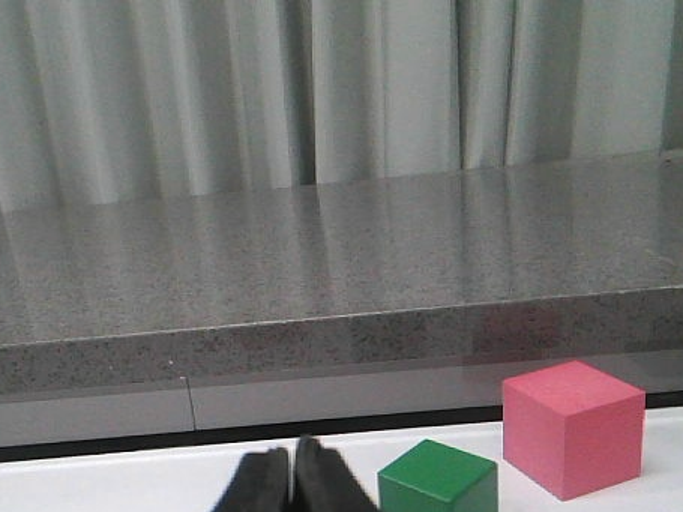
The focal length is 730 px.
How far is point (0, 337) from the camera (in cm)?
56.2
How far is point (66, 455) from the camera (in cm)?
58.5
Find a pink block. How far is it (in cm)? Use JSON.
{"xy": [574, 421], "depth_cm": 43.9}
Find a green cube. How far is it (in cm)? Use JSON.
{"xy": [436, 488], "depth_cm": 39.6}
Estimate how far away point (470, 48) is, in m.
1.067
